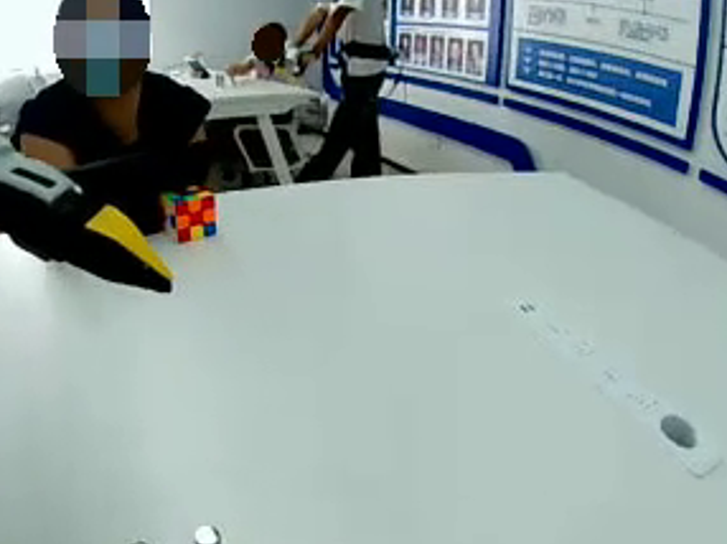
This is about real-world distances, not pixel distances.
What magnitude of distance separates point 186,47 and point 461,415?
4574 millimetres

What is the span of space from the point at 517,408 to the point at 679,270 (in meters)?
0.518

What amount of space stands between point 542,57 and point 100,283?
261.1cm

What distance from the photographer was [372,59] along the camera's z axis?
2.668 m

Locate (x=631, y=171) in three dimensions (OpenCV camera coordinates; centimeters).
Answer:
(122.6, -50.2, 221.8)

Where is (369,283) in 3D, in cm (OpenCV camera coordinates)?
(0.7, 1.2, 57.6)

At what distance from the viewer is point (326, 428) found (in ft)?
1.195

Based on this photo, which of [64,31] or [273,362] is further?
[64,31]

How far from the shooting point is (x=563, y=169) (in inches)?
102.66

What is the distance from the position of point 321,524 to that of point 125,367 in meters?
0.226

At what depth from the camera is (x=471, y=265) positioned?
25.30 inches

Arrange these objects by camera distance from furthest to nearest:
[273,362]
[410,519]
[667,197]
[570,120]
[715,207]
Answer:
[570,120] → [667,197] → [715,207] → [273,362] → [410,519]

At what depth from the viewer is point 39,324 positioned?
1.517 ft

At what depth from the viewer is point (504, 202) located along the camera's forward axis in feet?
2.974

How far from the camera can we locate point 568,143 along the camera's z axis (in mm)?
2538

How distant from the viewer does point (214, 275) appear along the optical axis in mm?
570

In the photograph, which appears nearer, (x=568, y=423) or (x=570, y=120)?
(x=568, y=423)

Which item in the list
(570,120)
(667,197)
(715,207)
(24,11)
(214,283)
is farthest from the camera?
(24,11)

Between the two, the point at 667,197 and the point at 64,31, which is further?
the point at 667,197

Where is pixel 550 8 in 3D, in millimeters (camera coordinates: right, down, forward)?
(977, -1365, 2393)

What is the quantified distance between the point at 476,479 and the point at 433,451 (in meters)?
0.037

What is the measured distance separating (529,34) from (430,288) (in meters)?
2.520

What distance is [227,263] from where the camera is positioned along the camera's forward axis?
1.977 ft
